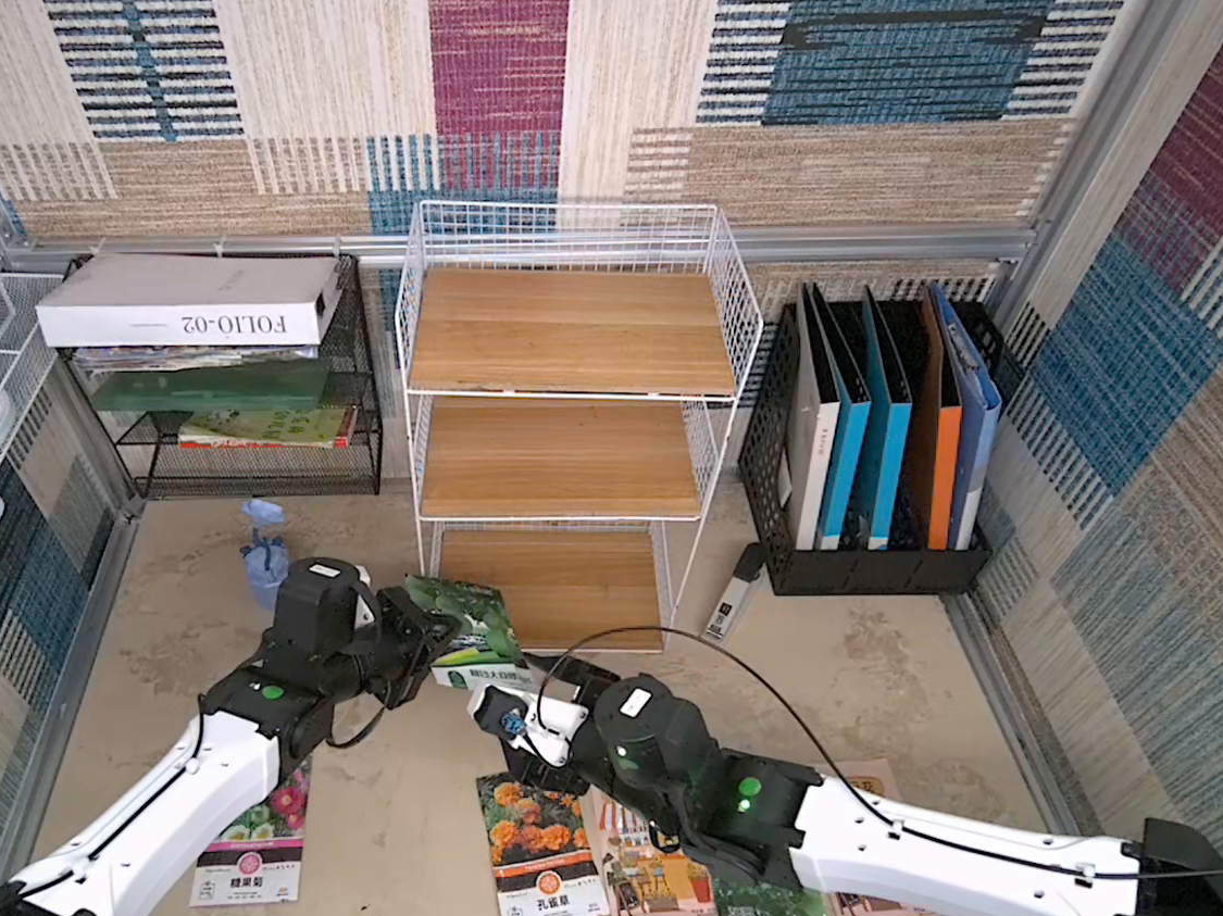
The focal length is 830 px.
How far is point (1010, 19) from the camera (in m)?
0.80
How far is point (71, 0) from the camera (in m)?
0.77
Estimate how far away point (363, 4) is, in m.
0.77
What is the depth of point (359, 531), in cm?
117.3
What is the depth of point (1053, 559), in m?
0.97
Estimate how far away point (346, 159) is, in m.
0.89
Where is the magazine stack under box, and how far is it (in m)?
(91, 362), 0.797 m
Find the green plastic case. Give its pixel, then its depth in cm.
(302, 388), 101.5 cm
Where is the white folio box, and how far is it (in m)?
(86, 293), 0.852 m
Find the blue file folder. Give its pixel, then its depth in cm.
(977, 401), 88.6 cm
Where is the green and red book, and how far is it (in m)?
(332, 429), 1.029 m
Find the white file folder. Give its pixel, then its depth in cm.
(816, 409), 88.2 cm
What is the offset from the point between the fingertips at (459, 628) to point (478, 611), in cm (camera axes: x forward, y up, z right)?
2.6, 1.6, 1.9
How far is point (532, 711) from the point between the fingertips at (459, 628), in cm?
21.9
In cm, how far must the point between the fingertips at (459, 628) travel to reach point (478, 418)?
27.5
